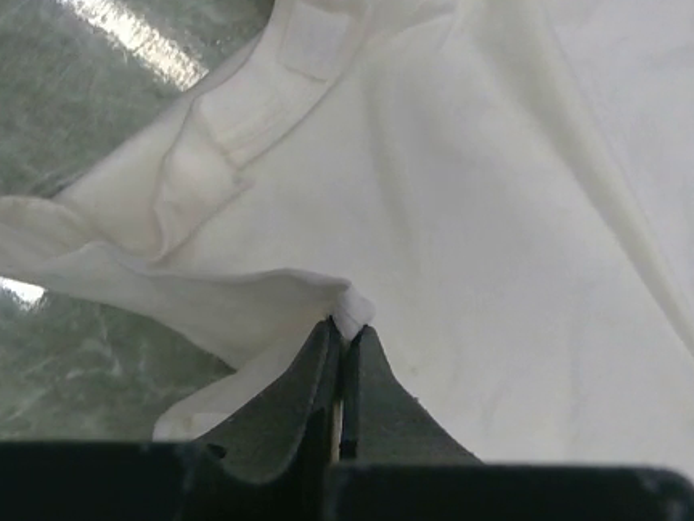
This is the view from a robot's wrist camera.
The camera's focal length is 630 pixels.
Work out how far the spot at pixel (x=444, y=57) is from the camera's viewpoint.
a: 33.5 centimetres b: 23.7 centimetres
a
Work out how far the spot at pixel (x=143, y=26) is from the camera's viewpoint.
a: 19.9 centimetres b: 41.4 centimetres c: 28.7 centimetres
c
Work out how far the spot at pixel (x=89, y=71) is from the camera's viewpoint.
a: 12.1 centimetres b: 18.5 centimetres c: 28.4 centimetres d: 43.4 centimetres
c
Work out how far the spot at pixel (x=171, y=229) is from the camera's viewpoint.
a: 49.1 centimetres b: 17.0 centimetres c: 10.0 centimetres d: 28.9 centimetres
d
